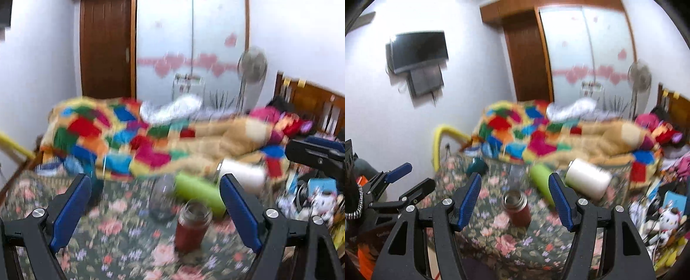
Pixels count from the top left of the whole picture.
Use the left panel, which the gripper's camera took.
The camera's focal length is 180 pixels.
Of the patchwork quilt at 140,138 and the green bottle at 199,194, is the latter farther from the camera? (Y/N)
N.

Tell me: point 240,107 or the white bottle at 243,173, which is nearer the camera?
The white bottle at 243,173.

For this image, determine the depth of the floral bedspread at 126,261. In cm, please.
30.3cm.

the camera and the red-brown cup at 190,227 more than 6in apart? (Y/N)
Y.

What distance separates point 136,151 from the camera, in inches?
32.7in.

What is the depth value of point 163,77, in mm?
2199mm.

